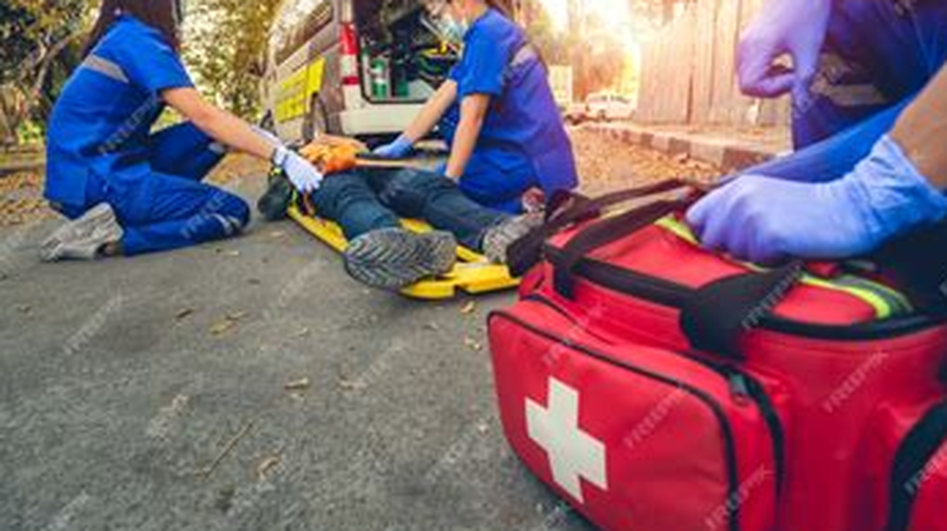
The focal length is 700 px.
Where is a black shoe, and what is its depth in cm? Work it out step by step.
Location: (398, 258)
Opposite edges: (346, 264), (455, 253)
Size in pixels = √((455 - 346)² + (264 - 253)²) = 110 px
Real size ≈ 23.1 cm
Distance = focal length · real size / size in pixels = 700 · 23.1 / 110 = 147.0 cm
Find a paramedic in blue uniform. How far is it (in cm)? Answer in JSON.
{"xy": [119, 135], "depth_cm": 224.6}
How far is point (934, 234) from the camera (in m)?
0.67
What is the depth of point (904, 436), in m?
0.62
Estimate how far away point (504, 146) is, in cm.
214.9
